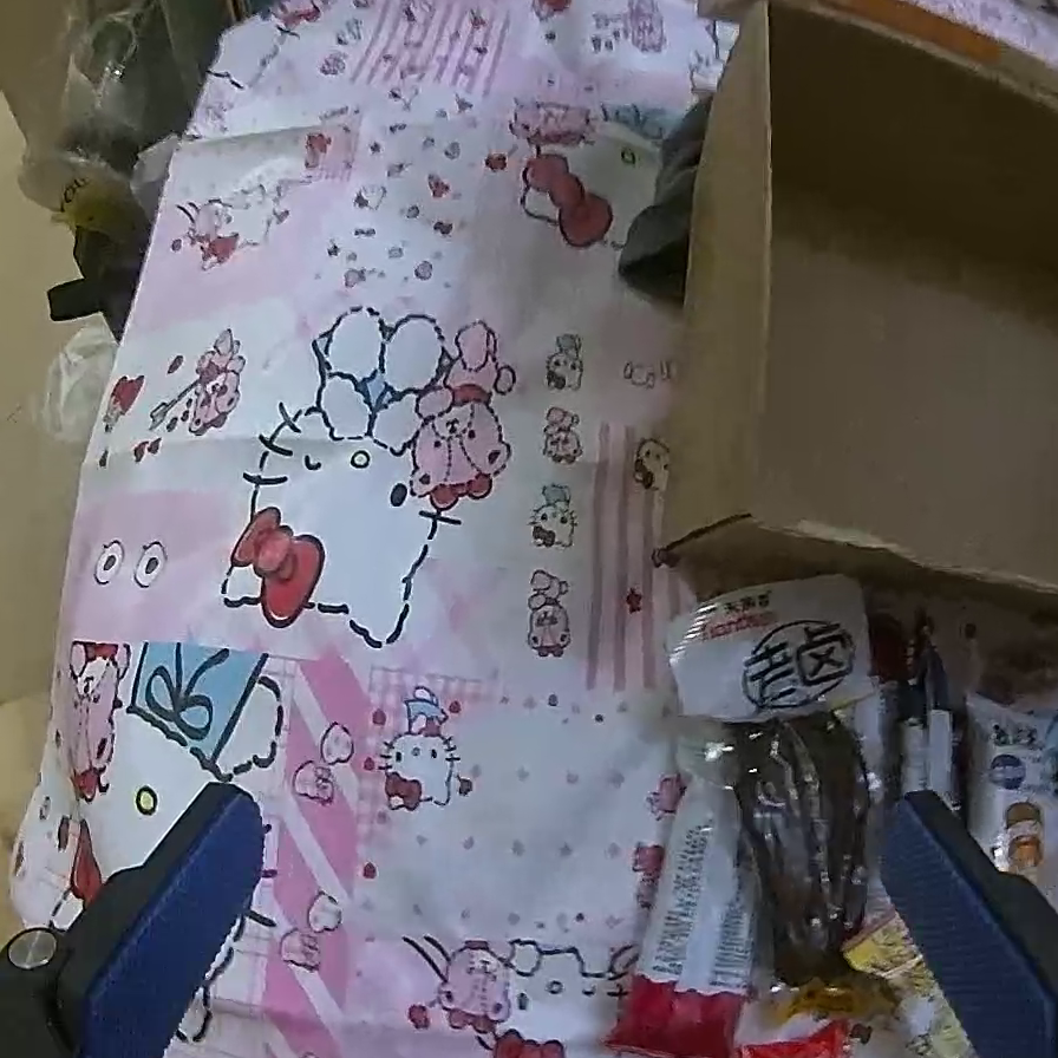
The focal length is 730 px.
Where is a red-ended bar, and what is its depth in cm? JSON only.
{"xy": [690, 948], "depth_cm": 20.0}
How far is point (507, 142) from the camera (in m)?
0.317
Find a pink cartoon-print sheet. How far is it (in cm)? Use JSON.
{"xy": [353, 488], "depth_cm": 25.2}
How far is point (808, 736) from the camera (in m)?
0.223
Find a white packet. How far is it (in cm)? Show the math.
Position in the image: (772, 653)
Opposite edges: (759, 585), (780, 715)
Size in the image = √((780 - 759)² + (715 - 585)²) = 132 px
True size ≈ 4.3 cm
Depth = focal length × true size / size in the image = 730 × 4.3 / 132 = 23.8 cm
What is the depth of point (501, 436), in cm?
26.7
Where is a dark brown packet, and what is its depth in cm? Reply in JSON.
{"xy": [807, 842], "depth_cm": 20.8}
